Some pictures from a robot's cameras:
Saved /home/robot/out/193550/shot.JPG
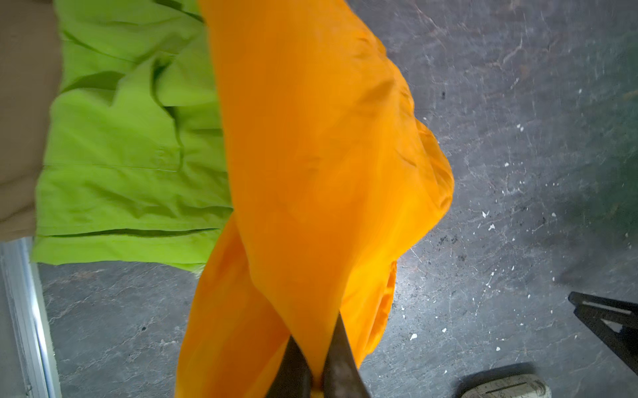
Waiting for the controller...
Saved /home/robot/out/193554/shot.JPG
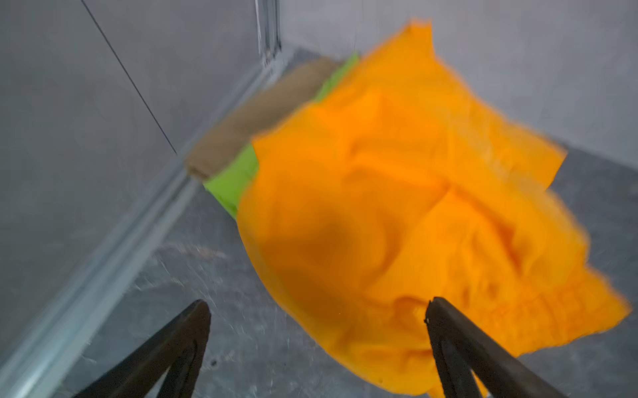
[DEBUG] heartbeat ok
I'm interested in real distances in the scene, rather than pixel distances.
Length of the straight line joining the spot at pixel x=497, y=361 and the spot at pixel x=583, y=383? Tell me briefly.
29.3 centimeters
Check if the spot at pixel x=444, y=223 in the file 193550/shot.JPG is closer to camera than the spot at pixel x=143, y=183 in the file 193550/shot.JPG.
No
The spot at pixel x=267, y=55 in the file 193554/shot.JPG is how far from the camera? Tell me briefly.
Depth: 44.5 centimeters.
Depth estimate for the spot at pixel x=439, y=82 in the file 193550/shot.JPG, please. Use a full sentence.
The spot at pixel x=439, y=82 in the file 193550/shot.JPG sits about 29.9 centimeters away.
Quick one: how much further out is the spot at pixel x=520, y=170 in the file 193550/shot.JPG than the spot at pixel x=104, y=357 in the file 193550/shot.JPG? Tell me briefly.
About 5.1 centimeters further away.
